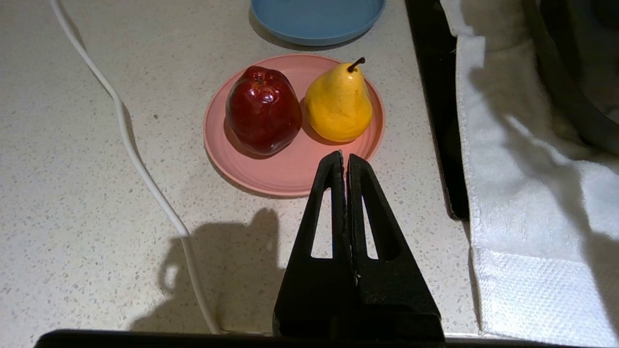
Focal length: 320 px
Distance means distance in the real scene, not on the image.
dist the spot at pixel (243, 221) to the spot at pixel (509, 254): 24.3 centimeters
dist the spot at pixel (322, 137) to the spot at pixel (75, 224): 26.8 centimeters
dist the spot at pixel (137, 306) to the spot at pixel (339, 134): 24.5 centimeters
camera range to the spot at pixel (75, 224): 31.2 centimeters
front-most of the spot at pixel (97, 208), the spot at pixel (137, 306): the spot at pixel (137, 306)
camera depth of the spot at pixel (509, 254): 27.4 centimeters
